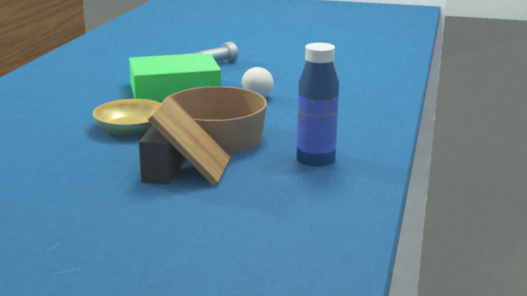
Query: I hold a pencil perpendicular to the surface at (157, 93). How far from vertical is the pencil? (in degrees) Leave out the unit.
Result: 90
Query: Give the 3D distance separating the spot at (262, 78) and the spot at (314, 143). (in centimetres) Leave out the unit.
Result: 21
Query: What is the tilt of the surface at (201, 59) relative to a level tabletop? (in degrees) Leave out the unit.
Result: 0
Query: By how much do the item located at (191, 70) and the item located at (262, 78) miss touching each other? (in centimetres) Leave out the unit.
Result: 3
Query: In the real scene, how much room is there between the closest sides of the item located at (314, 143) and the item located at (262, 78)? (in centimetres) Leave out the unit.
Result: 17
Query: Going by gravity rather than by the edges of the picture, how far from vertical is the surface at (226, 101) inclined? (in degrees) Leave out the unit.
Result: 7
